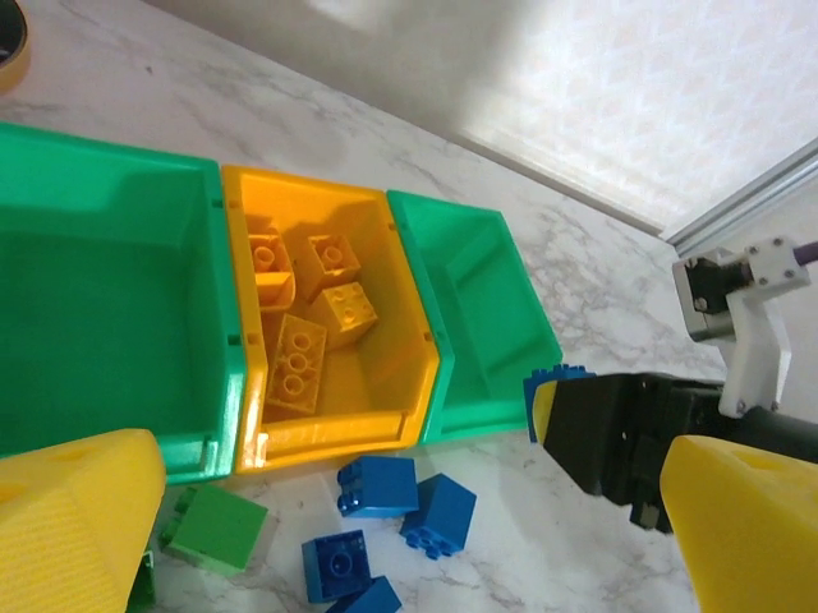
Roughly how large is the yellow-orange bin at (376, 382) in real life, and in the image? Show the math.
Real size ≈ 18.1 cm
Opposite edges: (327, 182), (339, 455)
Apparent size = √((339 − 327)² + (455 − 182)²) = 273 px
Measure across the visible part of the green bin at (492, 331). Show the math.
Real size ≈ 18.2 cm
Opposite edges: (465, 206), (495, 430)
Apparent size = √((495 − 465)² + (430 − 206)²) = 226 px
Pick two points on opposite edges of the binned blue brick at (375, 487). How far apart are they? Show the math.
Real size ≈ 4.8 cm
Opposite edges: (341, 487), (417, 487)
Apparent size = 417 − 341 = 76 px
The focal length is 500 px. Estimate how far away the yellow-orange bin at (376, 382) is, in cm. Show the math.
Depth = focal length × real size ÷ apparent size = 500 × 18.1 ÷ 273 = 33.2 cm
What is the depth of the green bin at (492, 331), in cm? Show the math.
Depth = focal length × real size ÷ apparent size = 500 × 18.2 ÷ 226 = 40.3 cm
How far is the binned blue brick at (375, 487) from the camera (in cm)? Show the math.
Depth = focal length × real size ÷ apparent size = 500 × 4.8 ÷ 76 = 31.6 cm
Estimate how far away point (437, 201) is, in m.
0.40
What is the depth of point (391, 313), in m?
0.35
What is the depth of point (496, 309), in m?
0.43
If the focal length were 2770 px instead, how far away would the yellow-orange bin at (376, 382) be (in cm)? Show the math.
Depth = focal length × real size ÷ apparent size = 2770 × 18.1 ÷ 273 = 183.7 cm
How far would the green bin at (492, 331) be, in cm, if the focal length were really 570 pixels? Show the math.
Depth = focal length × real size ÷ apparent size = 570 × 18.2 ÷ 226 = 45.9 cm
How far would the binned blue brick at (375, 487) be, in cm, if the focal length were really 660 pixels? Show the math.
Depth = focal length × real size ÷ apparent size = 660 × 4.8 ÷ 76 = 41.7 cm
